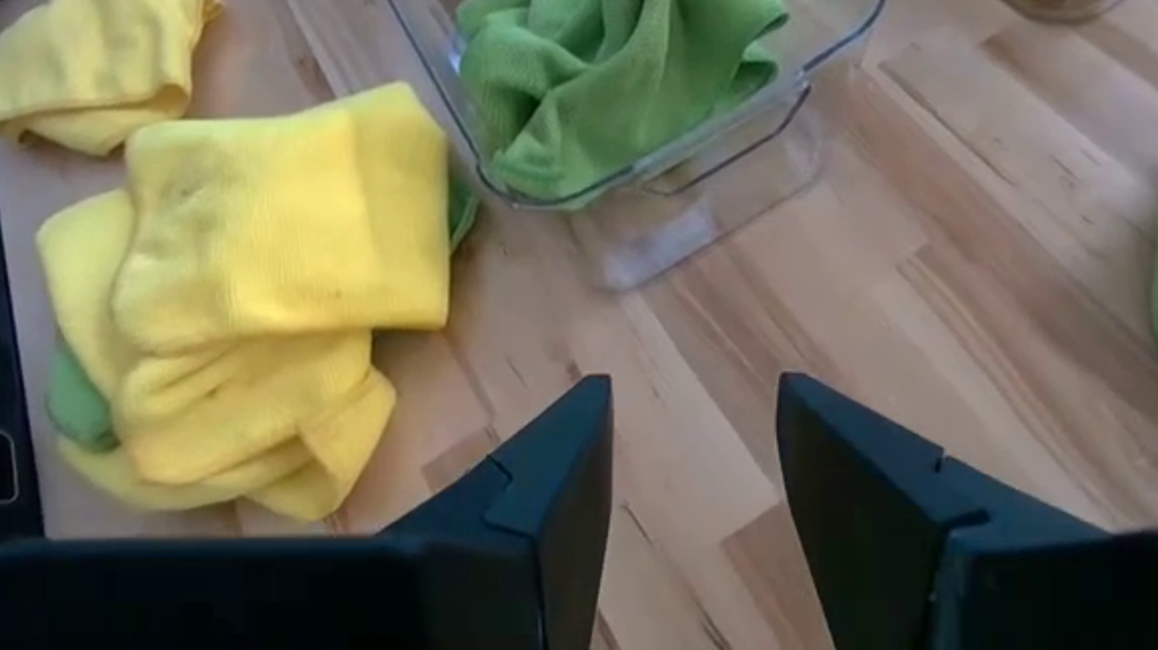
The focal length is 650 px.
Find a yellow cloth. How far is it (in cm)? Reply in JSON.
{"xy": [253, 408], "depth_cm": 28.6}
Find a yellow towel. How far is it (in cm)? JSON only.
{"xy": [93, 59], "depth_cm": 42.6}
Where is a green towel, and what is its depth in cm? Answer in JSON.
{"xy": [615, 55], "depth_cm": 28.9}
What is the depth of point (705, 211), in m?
0.335
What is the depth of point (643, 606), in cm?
26.6
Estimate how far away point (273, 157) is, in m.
0.311
